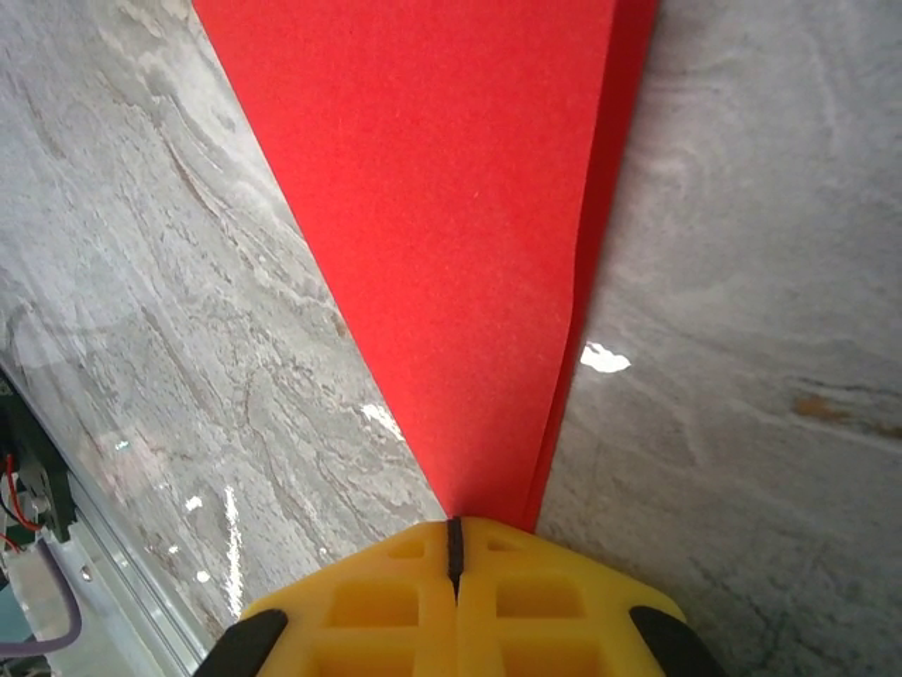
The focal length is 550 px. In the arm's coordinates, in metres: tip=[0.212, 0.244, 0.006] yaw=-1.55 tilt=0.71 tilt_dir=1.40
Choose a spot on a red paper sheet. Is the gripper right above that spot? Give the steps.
Red paper sheet: pixel (443, 140)
Where the gripper would land: (467, 541)
Error right in the image ≈ 0.000 m
Error up in the image ≈ 0.065 m
Image right, in the arm's axes = (cos(yaw), sin(yaw)) = (cos(-1.55), sin(-1.55)) = (0.021, -1.000)
Image up, in the arm's axes = (-sin(yaw), cos(yaw)) = (1.000, 0.021)
Move = error right × image right + error up × image up = 0.000 × (0.021, -1.000) + 0.065 × (1.000, 0.021) = (0.065, 0.001) m
Goal = tip + move = (0.212, 0.244) + (0.065, 0.001) = (0.277, 0.245) m
Distance to move = √(0.065² + 0.001²) = 0.065 m
Lined up (within 0.02 m)? 0.065 ≥ 0.02, so no
